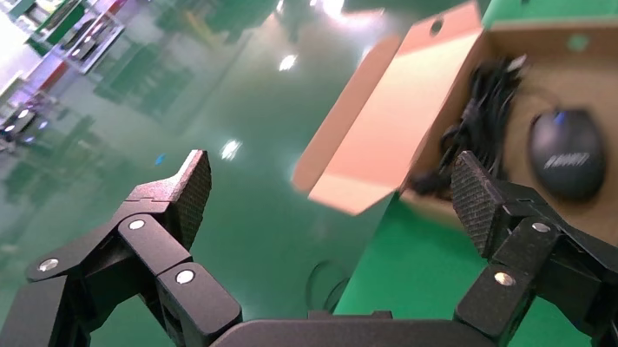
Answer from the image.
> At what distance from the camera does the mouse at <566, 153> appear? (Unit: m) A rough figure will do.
0.33 metres
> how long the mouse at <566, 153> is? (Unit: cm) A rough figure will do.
9 centimetres
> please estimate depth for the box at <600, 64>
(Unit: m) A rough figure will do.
0.40 metres
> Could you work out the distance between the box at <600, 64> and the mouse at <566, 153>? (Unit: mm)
138 millimetres
